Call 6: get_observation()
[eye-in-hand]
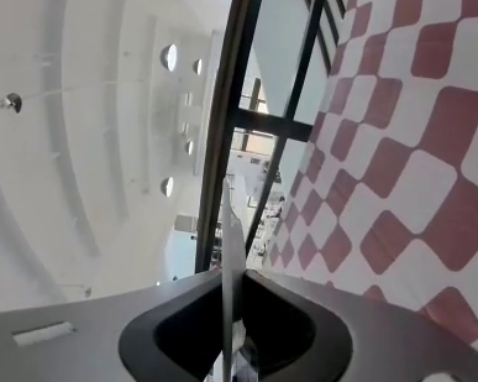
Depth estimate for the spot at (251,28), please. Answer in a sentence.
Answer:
The range from the camera to the spot at (251,28) is 39.9cm.
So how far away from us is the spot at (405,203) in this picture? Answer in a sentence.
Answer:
The spot at (405,203) lies at roughly 19.5cm from the camera.
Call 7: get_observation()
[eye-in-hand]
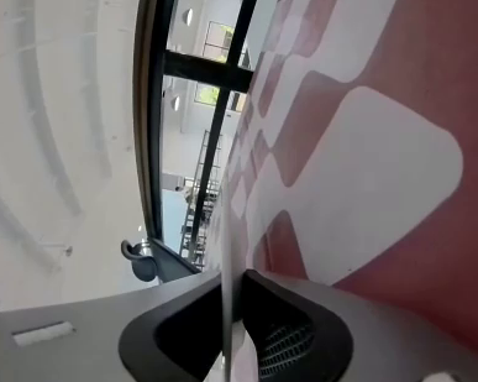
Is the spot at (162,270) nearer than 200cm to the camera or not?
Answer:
Yes.
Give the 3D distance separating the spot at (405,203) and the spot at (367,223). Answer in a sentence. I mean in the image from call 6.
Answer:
The vector from the spot at (405,203) to the spot at (367,223) has a length of 7.5cm.
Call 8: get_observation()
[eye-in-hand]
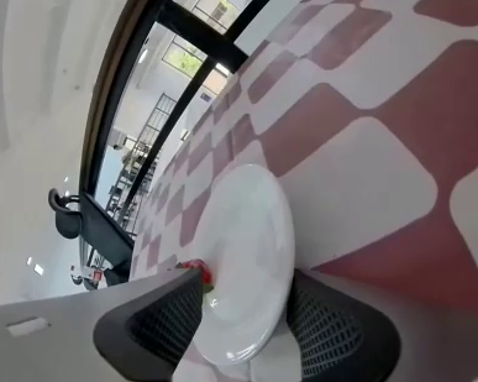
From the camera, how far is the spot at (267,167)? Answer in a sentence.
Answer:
Looking through the camera, the spot at (267,167) is about 16.4cm away.
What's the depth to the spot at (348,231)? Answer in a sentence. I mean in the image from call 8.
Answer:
Along the camera's viewing axis, the spot at (348,231) is 9.1cm out.
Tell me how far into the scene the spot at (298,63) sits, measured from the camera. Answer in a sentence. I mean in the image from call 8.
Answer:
Seen from the camera, the spot at (298,63) lies at a depth of 17.8cm.
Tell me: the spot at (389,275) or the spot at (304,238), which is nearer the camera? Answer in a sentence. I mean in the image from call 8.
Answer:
For the spot at (389,275) versus the spot at (304,238), closer to the camera is the spot at (389,275).
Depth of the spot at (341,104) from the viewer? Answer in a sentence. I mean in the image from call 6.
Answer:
The spot at (341,104) is at a depth of 35.0cm.
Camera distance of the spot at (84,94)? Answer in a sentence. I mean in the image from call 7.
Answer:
The spot at (84,94) appears at a camera distance of 287.4cm.
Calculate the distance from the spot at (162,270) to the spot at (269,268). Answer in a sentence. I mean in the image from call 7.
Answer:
Between the spot at (162,270) and the spot at (269,268), the distance is 83.1cm.
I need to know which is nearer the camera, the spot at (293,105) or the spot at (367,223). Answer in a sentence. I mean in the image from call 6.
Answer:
Of the spot at (293,105) and the spot at (367,223), the shallower in depth is the spot at (367,223).
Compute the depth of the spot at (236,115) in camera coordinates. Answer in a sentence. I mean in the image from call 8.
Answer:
The distance between the camera and the spot at (236,115) comes out to 25.9cm.
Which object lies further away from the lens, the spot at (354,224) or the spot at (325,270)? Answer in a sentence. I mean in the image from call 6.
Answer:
Given the spot at (354,224) and the spot at (325,270), the farther one from the lens is the spot at (325,270).
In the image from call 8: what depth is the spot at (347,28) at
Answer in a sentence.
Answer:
The camera is separated from the spot at (347,28) by 13.0cm.
